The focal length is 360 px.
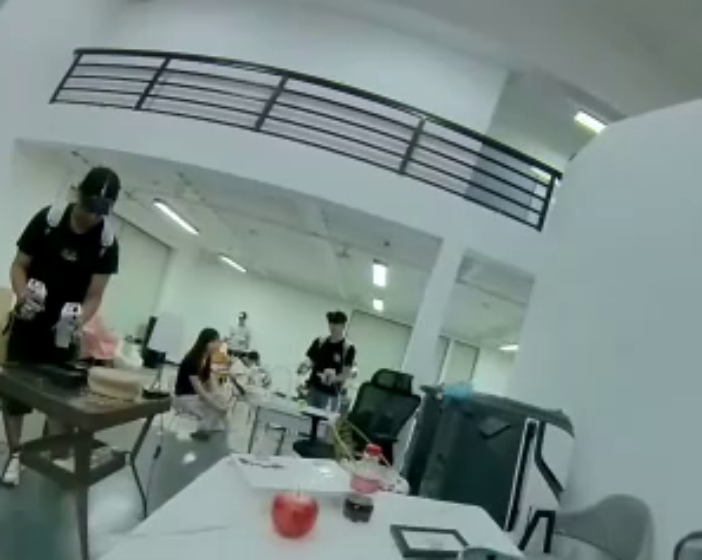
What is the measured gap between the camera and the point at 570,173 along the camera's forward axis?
3157mm

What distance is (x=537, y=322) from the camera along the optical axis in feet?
8.729

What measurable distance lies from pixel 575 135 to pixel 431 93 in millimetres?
1947

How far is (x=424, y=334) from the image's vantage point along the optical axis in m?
3.083

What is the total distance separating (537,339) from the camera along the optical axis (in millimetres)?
2541

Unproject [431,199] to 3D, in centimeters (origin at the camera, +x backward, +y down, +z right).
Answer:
(-343.8, -77.9, 72.1)

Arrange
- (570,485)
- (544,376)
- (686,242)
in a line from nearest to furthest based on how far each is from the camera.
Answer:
(686,242), (570,485), (544,376)

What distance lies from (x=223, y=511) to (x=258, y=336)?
616.8 cm

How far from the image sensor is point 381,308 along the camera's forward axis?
6865mm

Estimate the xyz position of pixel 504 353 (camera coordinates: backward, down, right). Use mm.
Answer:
(-6015, 1270, 2742)

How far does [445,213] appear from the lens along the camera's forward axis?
338.1 centimetres

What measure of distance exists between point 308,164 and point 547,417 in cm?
313.5

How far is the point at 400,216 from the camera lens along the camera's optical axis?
3.403 m

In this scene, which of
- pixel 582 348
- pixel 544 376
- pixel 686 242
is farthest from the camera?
pixel 544 376

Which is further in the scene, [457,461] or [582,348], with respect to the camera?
[582,348]

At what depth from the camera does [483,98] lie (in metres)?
3.938

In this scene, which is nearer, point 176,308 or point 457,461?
point 457,461

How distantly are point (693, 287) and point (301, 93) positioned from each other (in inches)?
158.53

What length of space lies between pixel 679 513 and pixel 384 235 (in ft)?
11.761

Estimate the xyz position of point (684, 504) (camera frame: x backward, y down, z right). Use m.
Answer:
(-0.713, 0.754, 1.137)

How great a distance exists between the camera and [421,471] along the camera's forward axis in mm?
1943

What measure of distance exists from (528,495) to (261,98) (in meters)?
4.426

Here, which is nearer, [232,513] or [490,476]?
[232,513]
